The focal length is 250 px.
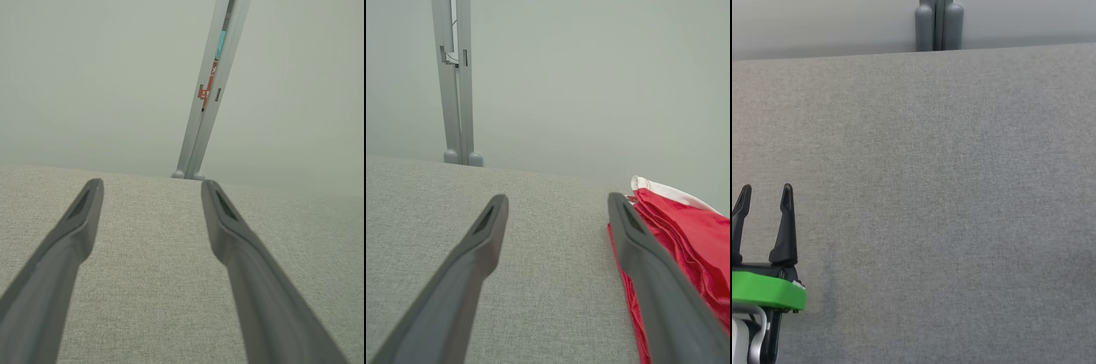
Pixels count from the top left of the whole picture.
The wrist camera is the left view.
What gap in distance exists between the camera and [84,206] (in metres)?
0.086

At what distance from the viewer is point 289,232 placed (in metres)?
0.373

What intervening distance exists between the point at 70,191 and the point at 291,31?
66.1 centimetres

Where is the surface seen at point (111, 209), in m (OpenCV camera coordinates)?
(-0.093, 0.037, 0.320)

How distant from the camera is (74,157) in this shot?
68.5 cm

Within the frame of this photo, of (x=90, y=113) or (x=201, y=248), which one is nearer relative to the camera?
(x=201, y=248)

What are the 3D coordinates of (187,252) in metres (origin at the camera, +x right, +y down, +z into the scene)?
(0.006, 0.080, 0.286)

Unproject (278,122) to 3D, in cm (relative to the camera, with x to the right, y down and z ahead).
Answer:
(27.8, -17.6, 76.4)

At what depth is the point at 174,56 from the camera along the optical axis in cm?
61.1

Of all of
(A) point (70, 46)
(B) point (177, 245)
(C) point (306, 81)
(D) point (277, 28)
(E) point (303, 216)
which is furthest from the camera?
(C) point (306, 81)

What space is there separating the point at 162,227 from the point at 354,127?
0.792 metres

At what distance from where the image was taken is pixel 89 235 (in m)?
0.081

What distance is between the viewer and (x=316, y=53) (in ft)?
2.252

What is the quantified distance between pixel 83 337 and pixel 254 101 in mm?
695

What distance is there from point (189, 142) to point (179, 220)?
442 mm

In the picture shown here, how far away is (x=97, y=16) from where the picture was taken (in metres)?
0.529

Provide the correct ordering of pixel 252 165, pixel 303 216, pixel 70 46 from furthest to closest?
1. pixel 252 165
2. pixel 70 46
3. pixel 303 216

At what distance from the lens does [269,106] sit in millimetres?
733

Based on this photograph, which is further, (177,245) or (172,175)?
(172,175)

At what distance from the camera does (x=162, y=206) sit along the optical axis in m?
0.358

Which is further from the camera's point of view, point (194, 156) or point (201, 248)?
point (194, 156)

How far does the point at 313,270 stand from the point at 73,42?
0.641m

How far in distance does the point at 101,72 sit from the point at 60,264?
627 mm
